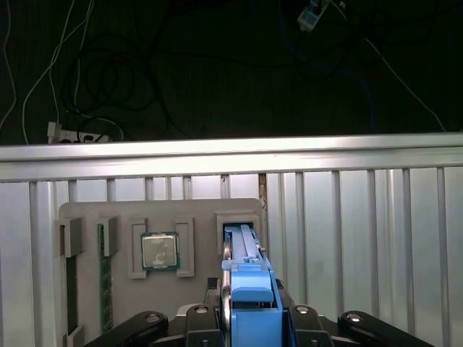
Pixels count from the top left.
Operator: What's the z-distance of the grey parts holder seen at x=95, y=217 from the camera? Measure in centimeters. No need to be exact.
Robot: 29 cm
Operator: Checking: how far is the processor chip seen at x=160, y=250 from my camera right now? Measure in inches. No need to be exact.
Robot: 11 in
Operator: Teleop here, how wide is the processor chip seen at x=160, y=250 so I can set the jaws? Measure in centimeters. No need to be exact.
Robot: 4 cm
